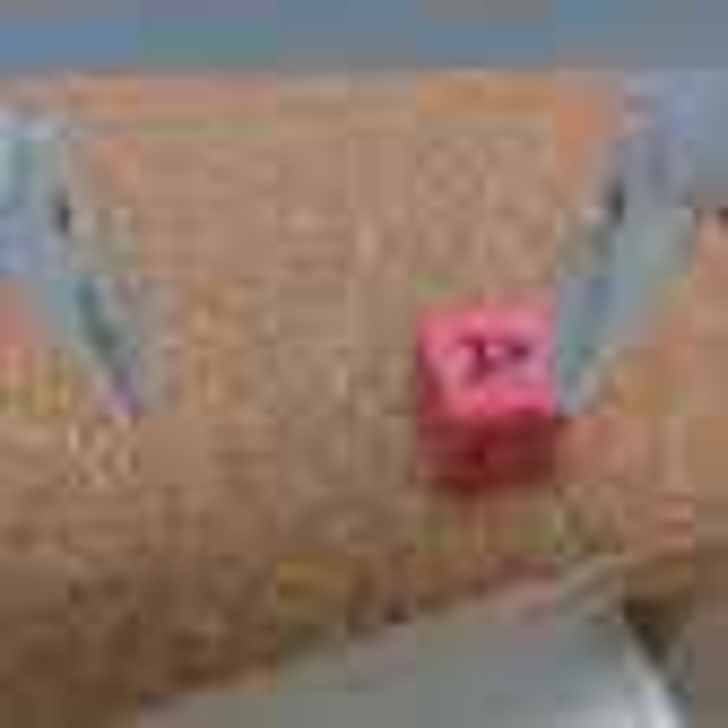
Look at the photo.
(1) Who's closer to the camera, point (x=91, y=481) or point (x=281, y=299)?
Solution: point (x=91, y=481)
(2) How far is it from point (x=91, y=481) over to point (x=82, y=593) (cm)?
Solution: 3.2
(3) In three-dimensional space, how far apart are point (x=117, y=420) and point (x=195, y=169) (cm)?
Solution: 10.9
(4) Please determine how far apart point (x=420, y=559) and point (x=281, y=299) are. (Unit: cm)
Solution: 9.9
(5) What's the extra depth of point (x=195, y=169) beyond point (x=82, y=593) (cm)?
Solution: 9.8
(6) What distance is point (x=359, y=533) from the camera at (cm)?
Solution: 24.5
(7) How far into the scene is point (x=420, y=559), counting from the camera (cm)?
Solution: 24.2
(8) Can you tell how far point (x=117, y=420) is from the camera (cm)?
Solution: 26.0
